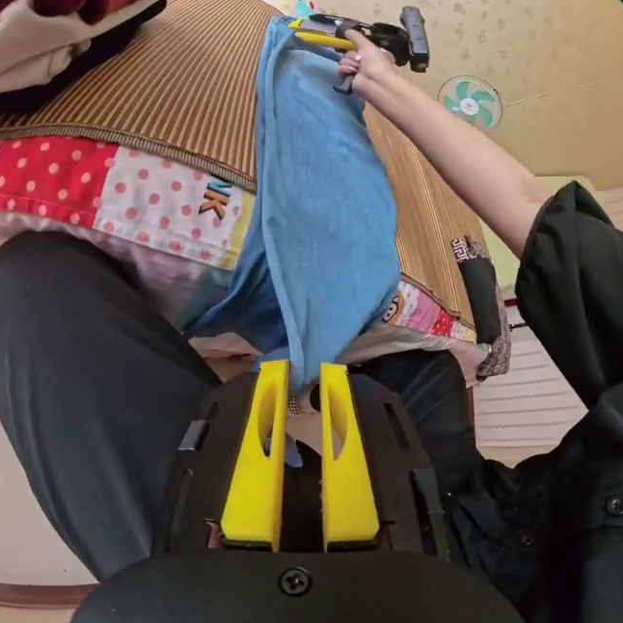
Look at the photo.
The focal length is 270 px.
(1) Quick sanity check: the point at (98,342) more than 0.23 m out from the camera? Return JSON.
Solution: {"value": false}
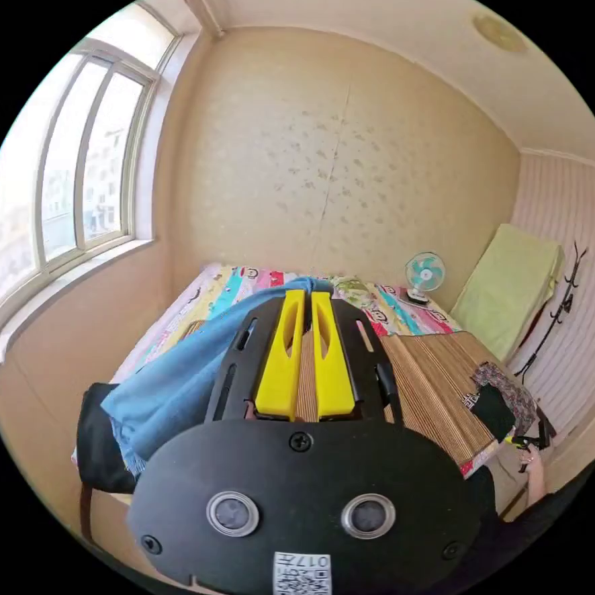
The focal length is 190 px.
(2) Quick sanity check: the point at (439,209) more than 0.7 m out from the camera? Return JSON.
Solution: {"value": true}
